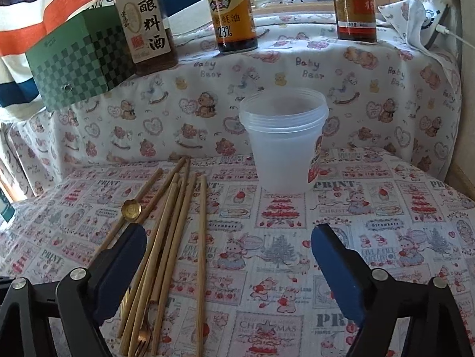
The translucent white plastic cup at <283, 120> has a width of 77 millimeters.
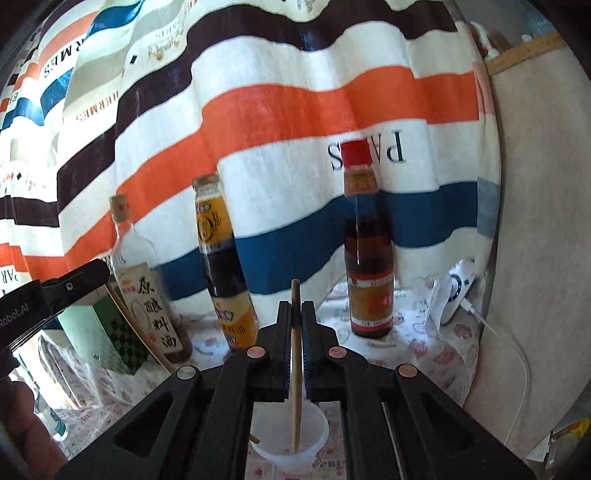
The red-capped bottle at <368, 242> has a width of 57 millimeters.
